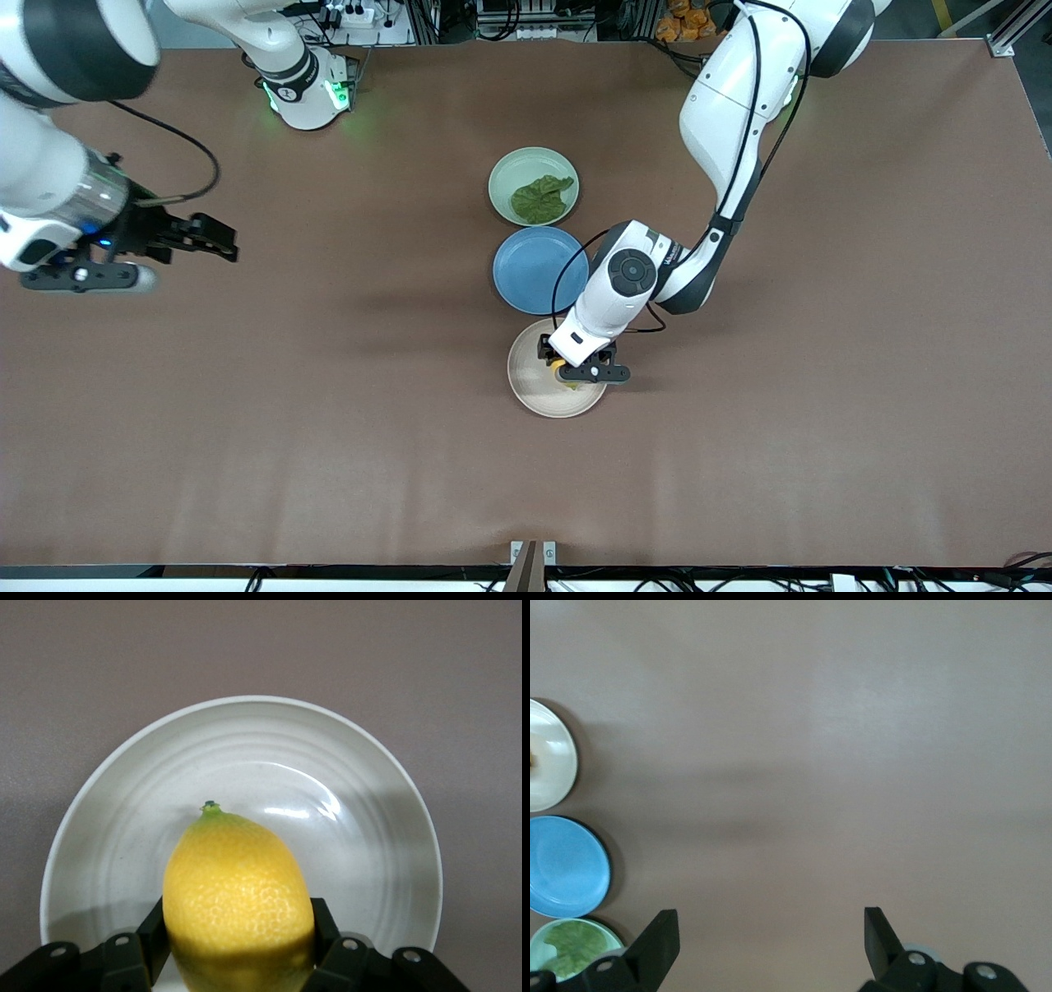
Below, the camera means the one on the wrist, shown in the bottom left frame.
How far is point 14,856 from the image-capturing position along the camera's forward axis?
15.3 centimetres

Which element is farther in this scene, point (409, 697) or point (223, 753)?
point (409, 697)

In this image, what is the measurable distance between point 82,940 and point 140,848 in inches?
1.86

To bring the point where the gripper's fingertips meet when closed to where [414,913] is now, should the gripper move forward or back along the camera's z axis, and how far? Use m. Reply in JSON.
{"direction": "forward", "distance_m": 0.023}

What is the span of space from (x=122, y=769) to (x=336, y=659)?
13.8cm

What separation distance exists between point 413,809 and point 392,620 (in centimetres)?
12.1

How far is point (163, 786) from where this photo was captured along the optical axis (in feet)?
0.507

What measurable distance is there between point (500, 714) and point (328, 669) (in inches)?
5.11

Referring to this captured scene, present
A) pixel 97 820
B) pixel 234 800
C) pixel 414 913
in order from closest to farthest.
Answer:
pixel 97 820 < pixel 234 800 < pixel 414 913

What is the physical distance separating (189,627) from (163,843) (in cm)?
11.7

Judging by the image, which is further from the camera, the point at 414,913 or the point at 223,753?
the point at 414,913

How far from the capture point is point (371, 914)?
0.188 m

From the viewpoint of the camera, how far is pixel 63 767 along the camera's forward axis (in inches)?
6.21

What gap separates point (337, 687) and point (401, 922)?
14.7cm

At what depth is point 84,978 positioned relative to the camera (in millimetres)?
101

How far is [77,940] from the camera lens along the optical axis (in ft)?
0.464

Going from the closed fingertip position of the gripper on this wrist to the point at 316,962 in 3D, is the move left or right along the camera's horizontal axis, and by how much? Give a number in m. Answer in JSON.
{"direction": "right", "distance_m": 0.031}

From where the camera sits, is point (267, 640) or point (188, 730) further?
point (267, 640)

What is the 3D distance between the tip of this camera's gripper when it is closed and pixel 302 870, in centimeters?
4.0

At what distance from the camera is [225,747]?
0.525ft

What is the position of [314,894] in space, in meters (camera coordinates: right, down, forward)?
(0.029, 0.053, 0.178)

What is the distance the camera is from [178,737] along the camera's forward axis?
0.151m

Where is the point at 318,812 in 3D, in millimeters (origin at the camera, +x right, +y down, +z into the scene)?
(31, 7, 177)

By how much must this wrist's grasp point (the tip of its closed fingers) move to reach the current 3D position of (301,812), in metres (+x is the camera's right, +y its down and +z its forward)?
(0.031, -0.055, 0.009)

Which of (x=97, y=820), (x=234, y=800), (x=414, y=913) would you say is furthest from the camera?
(x=414, y=913)

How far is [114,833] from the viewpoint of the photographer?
14.8cm

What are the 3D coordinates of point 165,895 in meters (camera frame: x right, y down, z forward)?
(-0.040, 0.039, 0.128)
